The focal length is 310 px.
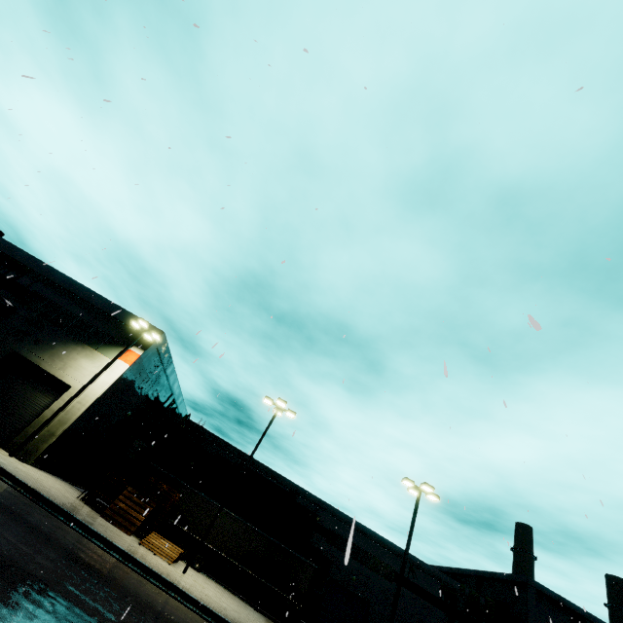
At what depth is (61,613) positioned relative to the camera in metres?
5.80

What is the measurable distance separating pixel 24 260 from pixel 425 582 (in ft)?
176

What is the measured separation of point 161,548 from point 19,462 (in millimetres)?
9059

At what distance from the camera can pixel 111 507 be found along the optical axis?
16.9 meters

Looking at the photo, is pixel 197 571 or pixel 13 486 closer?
pixel 13 486

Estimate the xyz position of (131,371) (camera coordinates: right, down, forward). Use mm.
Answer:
(-13360, 4453, 23172)

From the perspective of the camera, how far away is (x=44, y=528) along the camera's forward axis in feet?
32.8

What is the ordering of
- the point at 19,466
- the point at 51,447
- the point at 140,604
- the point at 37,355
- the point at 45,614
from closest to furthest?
1. the point at 45,614
2. the point at 140,604
3. the point at 19,466
4. the point at 51,447
5. the point at 37,355

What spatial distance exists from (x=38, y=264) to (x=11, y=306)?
4.42m

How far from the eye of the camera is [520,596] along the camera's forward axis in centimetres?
4009

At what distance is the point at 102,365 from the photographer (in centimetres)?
2236

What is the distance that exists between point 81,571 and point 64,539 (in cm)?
260

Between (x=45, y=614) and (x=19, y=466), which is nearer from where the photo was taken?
(x=45, y=614)

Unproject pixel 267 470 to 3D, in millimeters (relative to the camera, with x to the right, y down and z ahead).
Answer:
(-5736, 20613, 40344)

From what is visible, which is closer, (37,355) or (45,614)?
(45,614)

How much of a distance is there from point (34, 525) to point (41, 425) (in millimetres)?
10648

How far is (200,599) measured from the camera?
12430 mm

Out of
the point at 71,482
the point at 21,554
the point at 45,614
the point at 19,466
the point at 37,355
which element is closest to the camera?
the point at 45,614

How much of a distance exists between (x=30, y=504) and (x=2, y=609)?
923 centimetres

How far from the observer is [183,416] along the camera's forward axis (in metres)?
39.2

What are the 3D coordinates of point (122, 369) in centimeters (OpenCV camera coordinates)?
(-1354, 414, 2228)

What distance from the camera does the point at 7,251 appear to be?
25703 millimetres

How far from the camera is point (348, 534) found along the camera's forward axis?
3838 cm
